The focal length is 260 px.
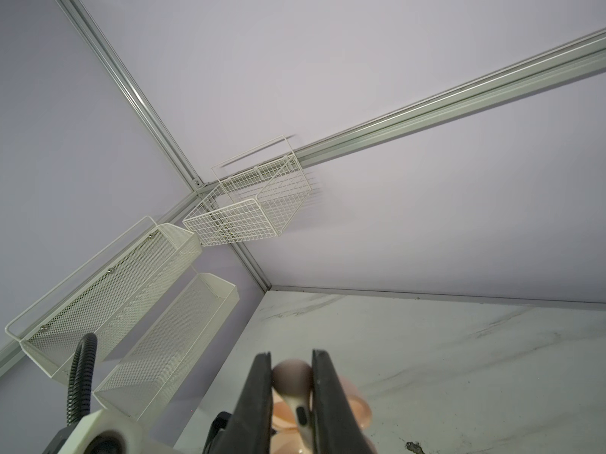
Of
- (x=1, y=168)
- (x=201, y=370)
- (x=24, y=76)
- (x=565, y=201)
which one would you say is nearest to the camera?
(x=565, y=201)

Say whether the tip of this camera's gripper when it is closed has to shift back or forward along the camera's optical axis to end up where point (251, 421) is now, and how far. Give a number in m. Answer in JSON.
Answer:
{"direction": "back", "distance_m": 0.035}

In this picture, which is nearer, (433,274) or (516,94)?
(516,94)

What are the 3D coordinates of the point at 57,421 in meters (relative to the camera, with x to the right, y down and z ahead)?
(-0.484, 0.359, 0.485)

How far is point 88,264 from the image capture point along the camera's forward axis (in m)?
0.55

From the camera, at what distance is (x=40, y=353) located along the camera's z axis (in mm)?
446

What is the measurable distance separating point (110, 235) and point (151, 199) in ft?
0.43

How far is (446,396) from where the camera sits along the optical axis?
44.8 cm

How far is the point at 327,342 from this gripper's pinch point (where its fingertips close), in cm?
58.5

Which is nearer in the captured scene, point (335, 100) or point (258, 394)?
point (258, 394)

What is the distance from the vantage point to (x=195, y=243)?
593 millimetres

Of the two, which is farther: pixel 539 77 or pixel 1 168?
pixel 1 168

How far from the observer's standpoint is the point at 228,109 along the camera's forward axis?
55.2 centimetres

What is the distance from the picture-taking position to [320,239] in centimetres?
68.1

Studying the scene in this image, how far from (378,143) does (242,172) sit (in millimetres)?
340

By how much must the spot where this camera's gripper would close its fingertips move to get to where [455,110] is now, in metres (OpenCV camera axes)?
(0.214, -0.198, 0.261)

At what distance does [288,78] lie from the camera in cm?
45.3

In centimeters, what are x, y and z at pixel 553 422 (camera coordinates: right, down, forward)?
(33.9, 24.9, 37.4)

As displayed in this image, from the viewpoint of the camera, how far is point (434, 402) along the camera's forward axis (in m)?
0.45

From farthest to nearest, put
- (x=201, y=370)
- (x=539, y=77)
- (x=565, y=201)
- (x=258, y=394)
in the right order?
(x=201, y=370) → (x=565, y=201) → (x=539, y=77) → (x=258, y=394)

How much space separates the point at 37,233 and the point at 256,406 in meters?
0.67

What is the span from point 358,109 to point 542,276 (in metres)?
0.43

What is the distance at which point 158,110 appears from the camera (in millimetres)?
653

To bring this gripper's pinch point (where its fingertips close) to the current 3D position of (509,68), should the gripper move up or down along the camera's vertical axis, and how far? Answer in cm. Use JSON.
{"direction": "up", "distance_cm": 22.7}

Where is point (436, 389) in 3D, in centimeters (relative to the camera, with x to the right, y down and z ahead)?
(22.9, 26.3, 46.2)

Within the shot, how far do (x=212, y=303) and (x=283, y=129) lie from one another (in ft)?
1.63

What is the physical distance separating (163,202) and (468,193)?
0.71 metres
